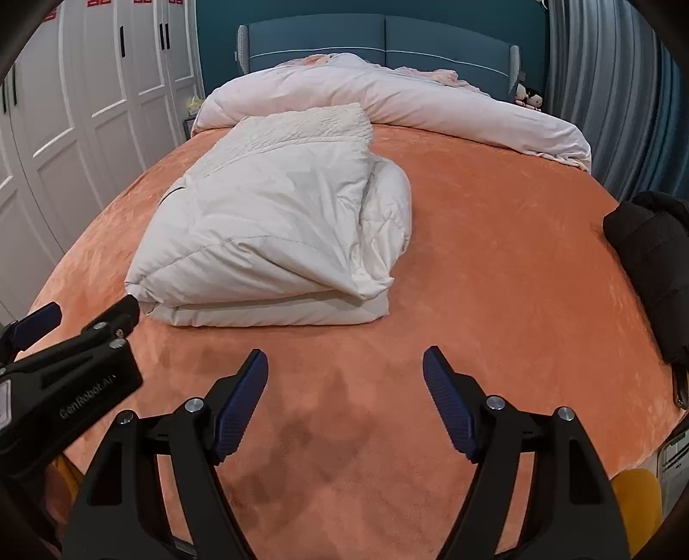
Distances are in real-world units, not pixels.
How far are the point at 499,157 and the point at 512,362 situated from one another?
0.695 meters

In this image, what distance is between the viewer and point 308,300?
23.3 centimetres

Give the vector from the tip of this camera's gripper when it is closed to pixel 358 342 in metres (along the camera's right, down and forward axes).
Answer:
(0.011, 0.023, 0.117)

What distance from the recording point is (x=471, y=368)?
0.221 metres

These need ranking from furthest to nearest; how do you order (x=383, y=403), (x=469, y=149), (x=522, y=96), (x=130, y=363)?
(x=522, y=96) > (x=469, y=149) > (x=383, y=403) > (x=130, y=363)

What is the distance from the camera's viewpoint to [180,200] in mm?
227

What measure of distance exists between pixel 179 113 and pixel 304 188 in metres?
1.922

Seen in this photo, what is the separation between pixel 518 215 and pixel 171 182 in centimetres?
76.4

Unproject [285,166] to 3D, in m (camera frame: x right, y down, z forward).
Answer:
(-0.058, -0.111, 0.237)

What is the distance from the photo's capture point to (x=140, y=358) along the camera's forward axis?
0.714 ft

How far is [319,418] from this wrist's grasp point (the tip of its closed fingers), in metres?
0.103

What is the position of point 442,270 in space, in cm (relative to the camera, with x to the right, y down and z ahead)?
(11.9, -1.1, 31.0)

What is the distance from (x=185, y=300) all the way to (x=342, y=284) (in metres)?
0.136

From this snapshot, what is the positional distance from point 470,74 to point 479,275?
5.617 ft

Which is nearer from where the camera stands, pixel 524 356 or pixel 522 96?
pixel 524 356

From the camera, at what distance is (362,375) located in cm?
22.3

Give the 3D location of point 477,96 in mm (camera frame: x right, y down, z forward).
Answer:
(479, -661, 696)

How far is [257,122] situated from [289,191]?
192mm

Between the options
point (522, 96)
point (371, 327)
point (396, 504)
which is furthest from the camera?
point (522, 96)

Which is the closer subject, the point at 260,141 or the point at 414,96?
the point at 260,141

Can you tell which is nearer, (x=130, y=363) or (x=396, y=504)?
(x=130, y=363)

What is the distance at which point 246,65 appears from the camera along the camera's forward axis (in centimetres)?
124.8

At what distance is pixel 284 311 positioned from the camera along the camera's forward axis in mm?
233

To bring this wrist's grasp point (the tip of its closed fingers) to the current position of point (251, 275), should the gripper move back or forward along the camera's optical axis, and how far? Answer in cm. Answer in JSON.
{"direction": "forward", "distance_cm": 6.3}

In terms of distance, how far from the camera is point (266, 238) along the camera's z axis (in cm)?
18.5

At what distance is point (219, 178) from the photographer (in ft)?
0.770

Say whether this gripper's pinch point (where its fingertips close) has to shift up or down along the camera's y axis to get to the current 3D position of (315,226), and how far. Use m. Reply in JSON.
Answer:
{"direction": "up", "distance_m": 0.082}
